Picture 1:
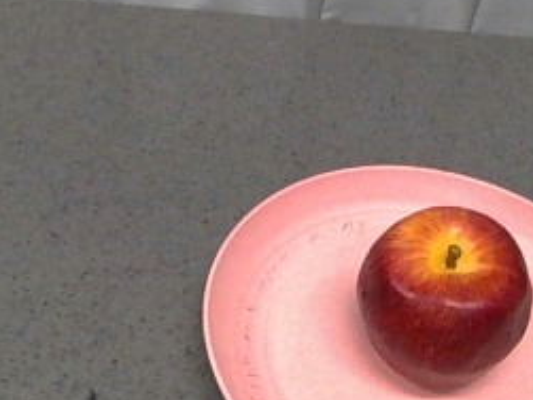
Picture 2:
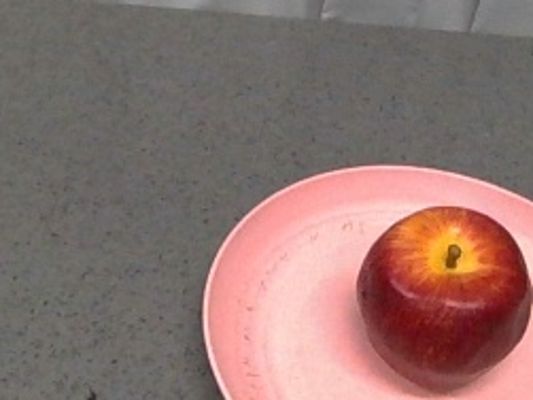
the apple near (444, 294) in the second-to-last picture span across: 8.1 centimeters.
